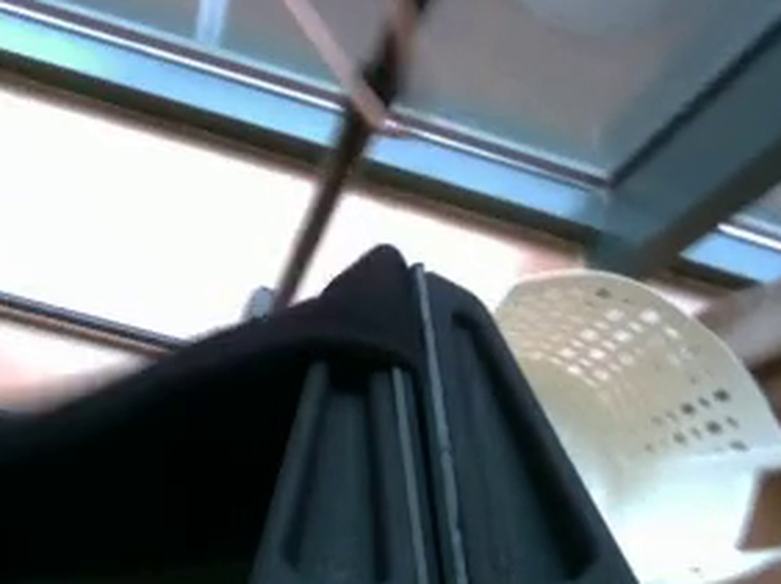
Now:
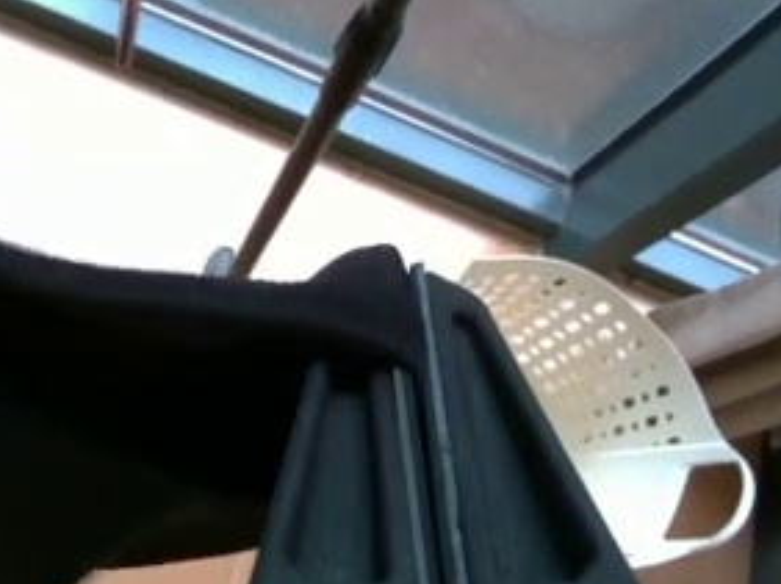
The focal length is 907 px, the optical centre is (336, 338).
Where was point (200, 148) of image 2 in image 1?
[230, 189]
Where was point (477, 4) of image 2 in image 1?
[495, 17]
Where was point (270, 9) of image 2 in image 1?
[286, 43]
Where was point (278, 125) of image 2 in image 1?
[305, 159]
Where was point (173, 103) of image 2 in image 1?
[199, 148]
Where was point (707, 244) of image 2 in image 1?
[756, 234]
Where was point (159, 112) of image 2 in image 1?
[186, 158]
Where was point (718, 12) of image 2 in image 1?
[745, 0]
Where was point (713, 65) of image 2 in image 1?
[744, 53]
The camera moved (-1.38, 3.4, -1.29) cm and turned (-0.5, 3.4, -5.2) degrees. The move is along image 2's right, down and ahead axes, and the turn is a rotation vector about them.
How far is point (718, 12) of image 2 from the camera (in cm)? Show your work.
Match in image 1: (745, 0)
Lens distortion: small
Corrected for the turn = (745, 0) rotated by (0.5, -3.4, 5.2) degrees = (711, 35)
Shift in y = 35 - 12 = 23 px
Pixels from centre = 35 - 338 = -303 px
Depth = (focal length * move down - pixels from centre * move ahead) / shift = (907 * 3.4 - (-303) * (-1.29)) / 23 = (3083.8 - 390.87) / 23 = 2692.93 / 23 = 117.1 cm
